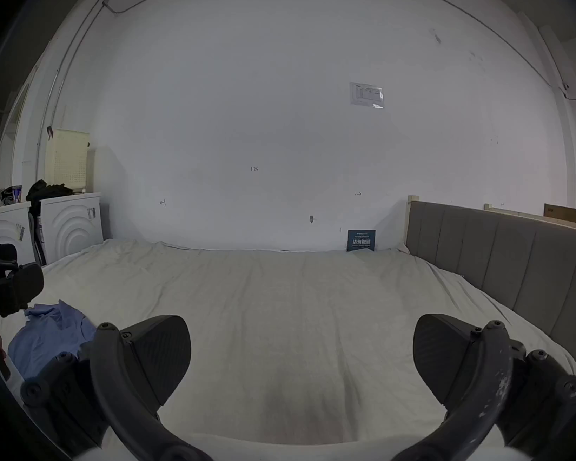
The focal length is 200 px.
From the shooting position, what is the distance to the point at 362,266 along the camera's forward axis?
0.857 metres

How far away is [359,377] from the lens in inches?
11.83

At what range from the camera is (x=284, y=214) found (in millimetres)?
1154

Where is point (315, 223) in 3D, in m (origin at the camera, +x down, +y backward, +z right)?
(-0.039, -1.158, 0.158)

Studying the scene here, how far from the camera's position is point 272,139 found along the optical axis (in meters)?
1.074

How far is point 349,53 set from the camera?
92.2 centimetres

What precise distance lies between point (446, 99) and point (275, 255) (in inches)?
64.45

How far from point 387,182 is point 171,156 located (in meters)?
1.389

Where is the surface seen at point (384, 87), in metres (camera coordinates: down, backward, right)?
(-0.925, -0.963, 0.611)

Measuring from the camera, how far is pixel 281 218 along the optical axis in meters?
1.159

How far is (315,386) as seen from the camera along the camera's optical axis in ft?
0.968

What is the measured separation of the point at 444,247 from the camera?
26.76 inches

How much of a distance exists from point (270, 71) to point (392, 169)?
98.7 centimetres

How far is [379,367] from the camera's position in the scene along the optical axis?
0.317 metres

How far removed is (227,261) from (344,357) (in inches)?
27.32

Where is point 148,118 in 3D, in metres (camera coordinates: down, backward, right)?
(-0.777, -1.061, -1.025)

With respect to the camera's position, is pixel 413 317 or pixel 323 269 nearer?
pixel 413 317

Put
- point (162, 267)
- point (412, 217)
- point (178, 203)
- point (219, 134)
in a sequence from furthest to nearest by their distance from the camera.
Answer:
point (178, 203)
point (219, 134)
point (412, 217)
point (162, 267)

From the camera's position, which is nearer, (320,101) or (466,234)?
(466,234)

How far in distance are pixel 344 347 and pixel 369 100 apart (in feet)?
4.203

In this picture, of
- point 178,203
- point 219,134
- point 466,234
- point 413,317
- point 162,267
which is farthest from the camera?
point 178,203

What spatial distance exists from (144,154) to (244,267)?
3.641 feet

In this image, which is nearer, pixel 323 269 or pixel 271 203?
pixel 323 269
